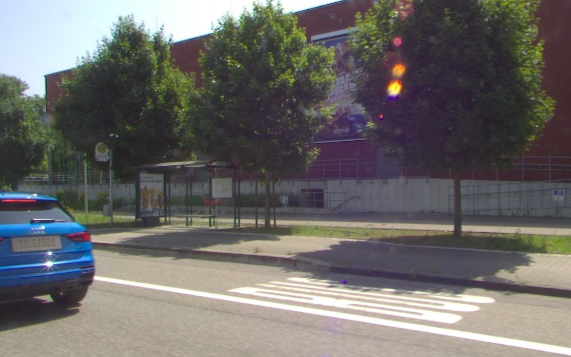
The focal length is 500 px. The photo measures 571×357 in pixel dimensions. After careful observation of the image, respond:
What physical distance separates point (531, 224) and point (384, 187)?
32.4 ft

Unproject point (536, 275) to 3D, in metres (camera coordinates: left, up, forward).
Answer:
(-4.55, -1.68, 8.56)

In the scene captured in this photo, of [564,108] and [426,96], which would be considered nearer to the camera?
[426,96]

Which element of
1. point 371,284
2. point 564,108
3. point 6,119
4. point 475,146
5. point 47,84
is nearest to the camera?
point 371,284

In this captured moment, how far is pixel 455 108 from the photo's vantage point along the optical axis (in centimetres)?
1246

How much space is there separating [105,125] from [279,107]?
8.24 meters

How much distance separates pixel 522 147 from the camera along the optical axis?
1218 cm

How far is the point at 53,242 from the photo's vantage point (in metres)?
6.86

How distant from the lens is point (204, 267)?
11.4 m

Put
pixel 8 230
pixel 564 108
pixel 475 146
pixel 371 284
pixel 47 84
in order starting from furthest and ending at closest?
pixel 47 84, pixel 564 108, pixel 475 146, pixel 371 284, pixel 8 230

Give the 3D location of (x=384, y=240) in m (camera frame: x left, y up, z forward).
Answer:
(-2.79, -1.67, 13.96)

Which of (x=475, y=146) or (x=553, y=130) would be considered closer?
(x=475, y=146)

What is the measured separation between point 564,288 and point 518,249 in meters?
3.91

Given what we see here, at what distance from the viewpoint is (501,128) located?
11729 millimetres

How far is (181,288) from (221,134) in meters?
9.60

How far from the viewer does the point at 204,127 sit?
17.0 metres

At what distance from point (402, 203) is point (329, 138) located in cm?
722

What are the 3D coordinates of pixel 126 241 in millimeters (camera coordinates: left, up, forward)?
(4669, -1831, 15859)

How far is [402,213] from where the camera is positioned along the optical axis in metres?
25.3

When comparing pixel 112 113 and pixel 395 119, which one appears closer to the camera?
pixel 395 119

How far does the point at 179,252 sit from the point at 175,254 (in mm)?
107

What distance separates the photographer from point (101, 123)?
863 inches

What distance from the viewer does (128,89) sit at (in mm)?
21908
